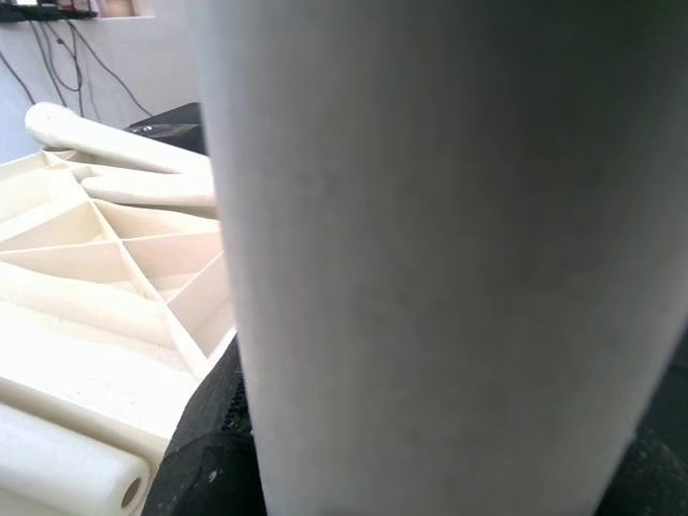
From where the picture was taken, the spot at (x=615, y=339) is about 2.0 inches away.
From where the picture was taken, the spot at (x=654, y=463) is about 2.4 inches away.
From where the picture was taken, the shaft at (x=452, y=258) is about 1.8 inches away.
